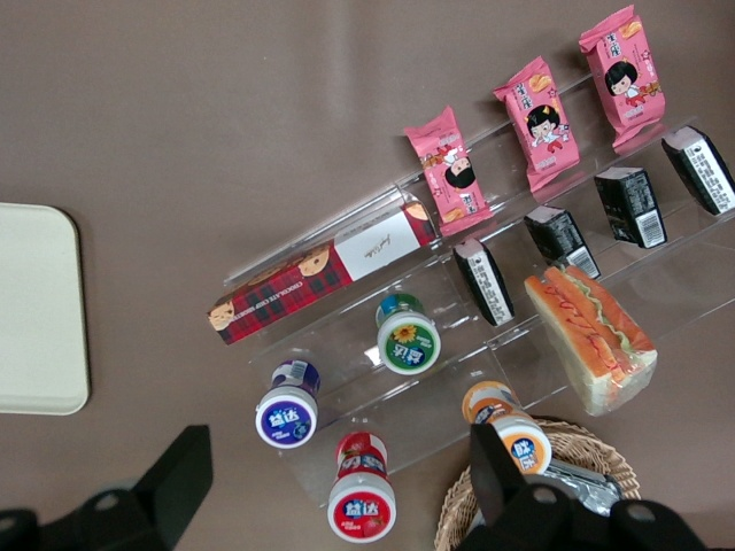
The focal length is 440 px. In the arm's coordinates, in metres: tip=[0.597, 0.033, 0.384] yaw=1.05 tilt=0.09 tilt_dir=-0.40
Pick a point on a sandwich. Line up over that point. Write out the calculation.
Sandwich: at (609, 355)
Going straight down, the gripper lands at: (360, 269)
Offset right in the image: about 0.179 m
Offset up in the image: about -0.041 m
Image right, in the arm's axes = (cos(yaw), sin(yaw)) = (cos(1.05), sin(1.05)) = (0.498, 0.867)
Image up, in the arm's axes = (-sin(yaw), cos(yaw)) = (-0.867, 0.498)
Move = offset right * image right + offset up * image up = 0.179 * (0.498, 0.867) + (-0.041) * (-0.867, 0.498) = (0.125, 0.135) m
Target = tip + move = (0.597, 0.033) + (0.125, 0.135) = (0.722, 0.168) m
Length of the move = sqrt(0.125^2 + 0.135^2) = 0.184 m
Already lined up (within 0.02 m)? 0.184 >= 0.02, so no
